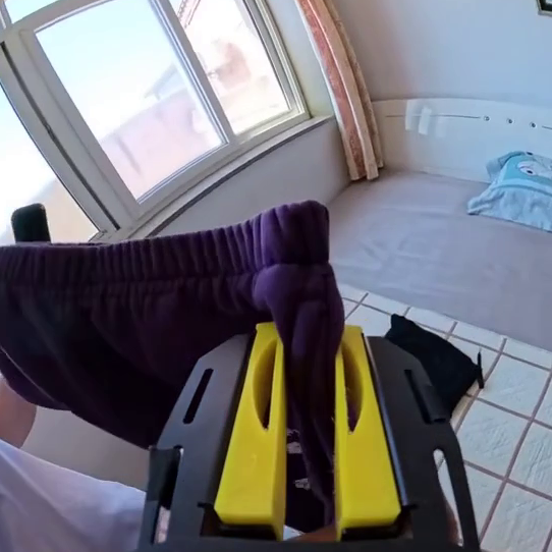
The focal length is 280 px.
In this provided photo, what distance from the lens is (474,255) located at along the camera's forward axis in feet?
3.626

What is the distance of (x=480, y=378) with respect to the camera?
2.158ft

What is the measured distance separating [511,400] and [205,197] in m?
1.508

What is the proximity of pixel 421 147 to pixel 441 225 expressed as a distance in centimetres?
88.6

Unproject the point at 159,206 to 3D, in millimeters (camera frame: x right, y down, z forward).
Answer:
(-607, -386, 1471)

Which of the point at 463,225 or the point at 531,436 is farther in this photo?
the point at 463,225

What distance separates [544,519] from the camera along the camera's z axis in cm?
28.3

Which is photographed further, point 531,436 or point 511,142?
point 511,142

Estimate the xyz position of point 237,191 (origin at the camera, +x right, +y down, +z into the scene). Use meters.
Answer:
(-0.207, -0.452, 1.542)

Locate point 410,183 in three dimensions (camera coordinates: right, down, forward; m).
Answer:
(0.897, -0.688, 1.850)

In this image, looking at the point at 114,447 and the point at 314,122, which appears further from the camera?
the point at 314,122

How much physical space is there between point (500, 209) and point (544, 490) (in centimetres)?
139.3

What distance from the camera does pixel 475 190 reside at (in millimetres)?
1544

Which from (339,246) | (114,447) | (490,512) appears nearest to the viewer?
(490,512)

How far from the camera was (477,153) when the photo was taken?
1583 millimetres

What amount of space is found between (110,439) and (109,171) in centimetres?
124.9

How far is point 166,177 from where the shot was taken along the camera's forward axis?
152.9cm

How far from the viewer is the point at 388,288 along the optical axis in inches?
44.39

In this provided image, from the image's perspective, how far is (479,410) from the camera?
58.6 centimetres

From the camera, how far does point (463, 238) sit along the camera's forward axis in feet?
3.985

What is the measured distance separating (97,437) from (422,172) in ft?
8.476

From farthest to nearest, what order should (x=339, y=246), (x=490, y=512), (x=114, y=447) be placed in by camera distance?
(x=339, y=246)
(x=114, y=447)
(x=490, y=512)

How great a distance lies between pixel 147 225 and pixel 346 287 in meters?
0.983
